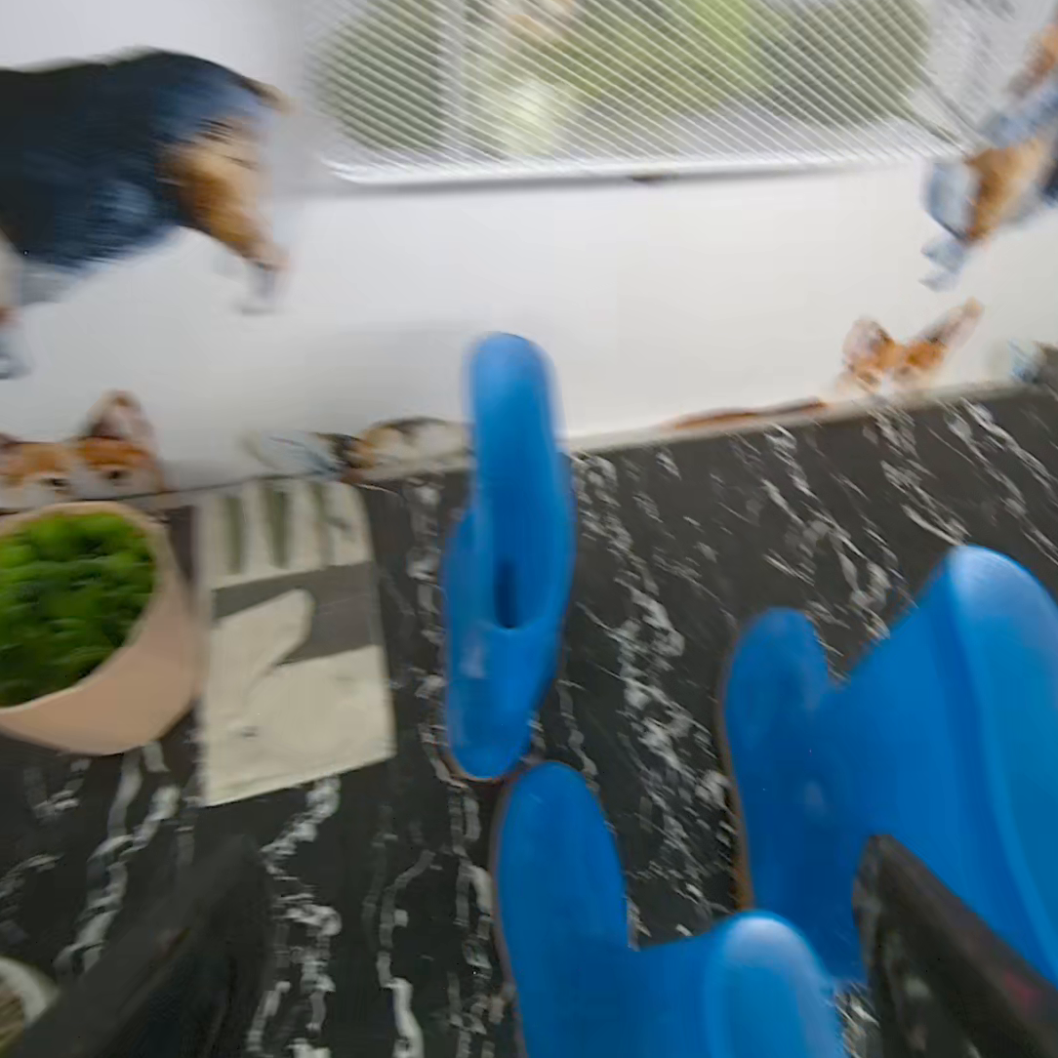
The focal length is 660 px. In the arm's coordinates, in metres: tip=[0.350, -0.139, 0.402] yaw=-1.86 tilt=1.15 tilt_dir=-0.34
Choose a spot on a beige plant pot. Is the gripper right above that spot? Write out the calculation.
Beige plant pot: at (55, 619)
Where the gripper would land: (495, 1022)
Gap right in the picture: about -0.280 m
Gap up in the picture: about 0.179 m
Picture right, in the arm's axes = (cos(yaw), sin(yaw)) = (cos(-1.86), sin(-1.86)) = (-0.285, -0.958)
Picture up, in the arm's axes = (-sin(yaw), cos(yaw)) = (0.958, -0.285)
Move = gap right * picture right + gap up * picture up = -0.280 * (-0.285, -0.958) + 0.179 * (0.958, -0.285) = (0.251, 0.217) m
Target = tip + move = (0.350, -0.139) + (0.251, 0.217) = (0.601, 0.078) m
Distance to move = sqrt(0.251^2 + 0.217^2) = 0.332 m
Lined up (within 0.02 m)? 0.332 >= 0.02, so no
